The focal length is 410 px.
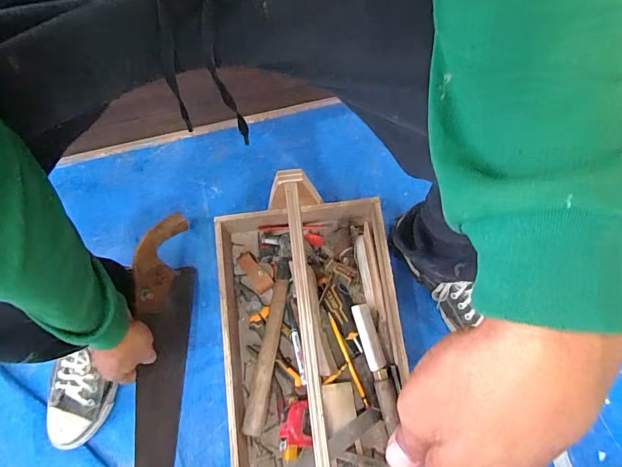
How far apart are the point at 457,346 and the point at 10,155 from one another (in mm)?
297

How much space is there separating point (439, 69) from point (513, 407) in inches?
7.19

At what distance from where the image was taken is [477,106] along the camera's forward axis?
0.691 ft

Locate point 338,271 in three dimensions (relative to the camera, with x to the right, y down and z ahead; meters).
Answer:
(0.045, 0.063, 0.681)

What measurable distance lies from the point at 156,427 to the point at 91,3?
51.3cm

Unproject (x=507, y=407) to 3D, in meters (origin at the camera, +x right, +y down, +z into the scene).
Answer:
(0.083, 0.073, 0.175)

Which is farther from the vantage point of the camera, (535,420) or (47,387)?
(47,387)

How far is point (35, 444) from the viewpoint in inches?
25.36

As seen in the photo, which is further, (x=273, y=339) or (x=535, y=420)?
(x=273, y=339)

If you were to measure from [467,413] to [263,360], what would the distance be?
483 millimetres

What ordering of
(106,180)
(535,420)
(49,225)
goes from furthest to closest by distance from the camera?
1. (106,180)
2. (49,225)
3. (535,420)

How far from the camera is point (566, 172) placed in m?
0.17

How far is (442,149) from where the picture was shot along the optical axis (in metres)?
0.22

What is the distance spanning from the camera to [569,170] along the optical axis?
172 millimetres

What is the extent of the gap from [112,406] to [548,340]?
0.69 meters

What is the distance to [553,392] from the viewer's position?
0.17m

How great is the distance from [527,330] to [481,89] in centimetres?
12.1

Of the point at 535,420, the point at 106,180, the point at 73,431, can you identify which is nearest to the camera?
the point at 535,420

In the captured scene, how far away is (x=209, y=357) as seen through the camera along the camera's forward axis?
0.69 meters

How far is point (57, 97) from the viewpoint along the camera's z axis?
30.8 cm

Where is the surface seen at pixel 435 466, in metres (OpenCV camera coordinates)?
(0.062, 0.116, 0.205)

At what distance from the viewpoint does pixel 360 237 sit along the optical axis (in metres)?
0.70

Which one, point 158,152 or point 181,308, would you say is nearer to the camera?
point 181,308
